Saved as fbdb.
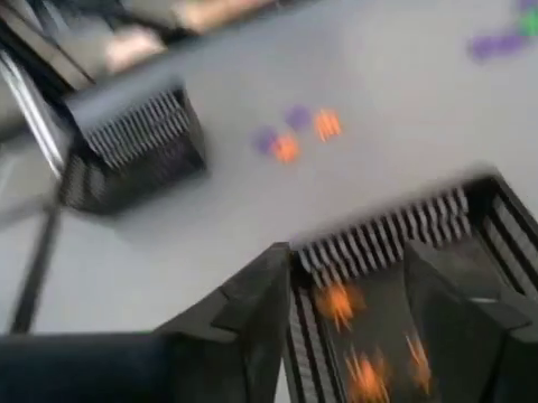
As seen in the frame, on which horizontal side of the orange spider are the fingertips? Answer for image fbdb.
left
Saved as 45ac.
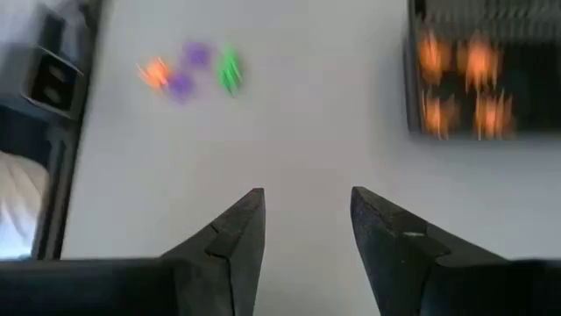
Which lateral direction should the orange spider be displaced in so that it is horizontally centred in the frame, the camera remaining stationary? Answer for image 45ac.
right
